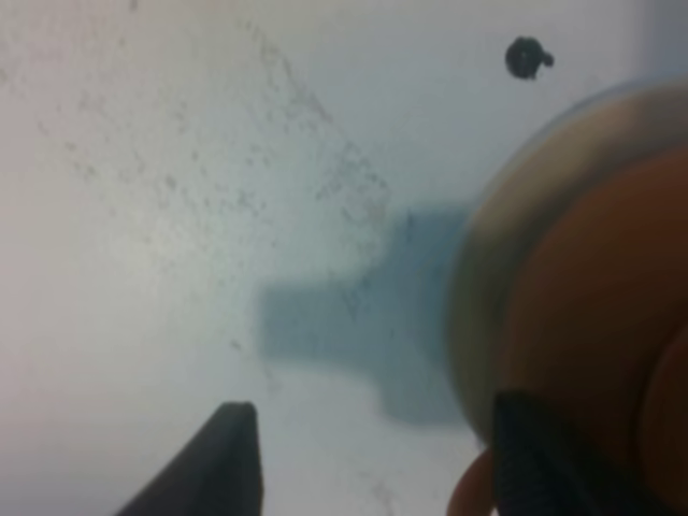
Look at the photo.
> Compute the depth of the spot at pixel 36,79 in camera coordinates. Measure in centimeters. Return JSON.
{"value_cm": 16.2}
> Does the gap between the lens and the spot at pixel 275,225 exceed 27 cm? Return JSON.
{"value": false}
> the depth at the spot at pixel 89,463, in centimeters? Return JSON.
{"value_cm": 18.3}
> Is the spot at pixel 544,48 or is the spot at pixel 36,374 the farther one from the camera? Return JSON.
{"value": "spot at pixel 36,374"}
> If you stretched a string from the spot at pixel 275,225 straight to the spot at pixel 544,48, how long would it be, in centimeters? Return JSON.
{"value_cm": 7.7}
